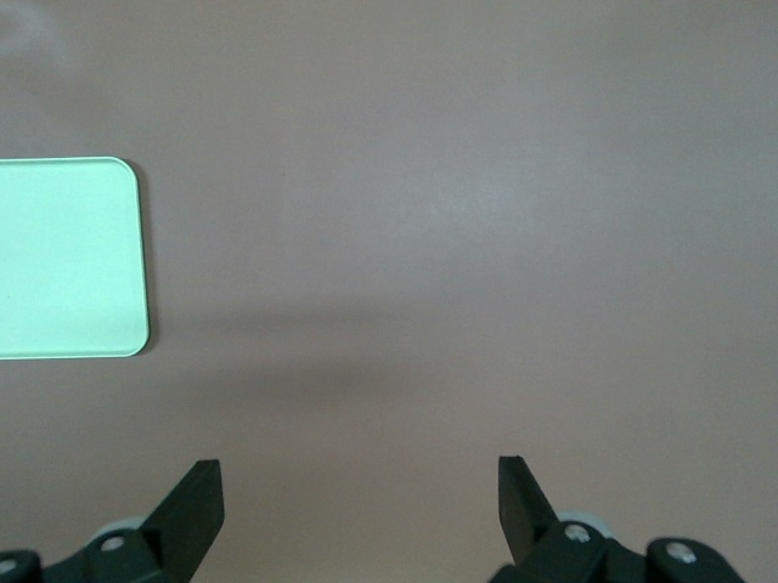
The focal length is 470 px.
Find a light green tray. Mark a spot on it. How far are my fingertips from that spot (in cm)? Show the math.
Where the fingertips would meet: pixel (361, 464), depth: about 16.4 cm
Light green tray: pixel (71, 243), depth: about 62.5 cm
Ahead = object depth - fingertip depth = 62.5 - 16.4 = 46.1 cm
Right of the fingertips: about -41.9 cm
Down from the fingertips: about -12.7 cm
Distance = sqrt(ahead^2 + right^2 + down^2) = sqrt(46.1^2 + (-41.9)^2 + (-12.7)^2) = 63.6 cm
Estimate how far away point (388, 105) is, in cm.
60.5
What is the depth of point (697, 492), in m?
0.656
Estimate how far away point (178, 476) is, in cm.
66.2
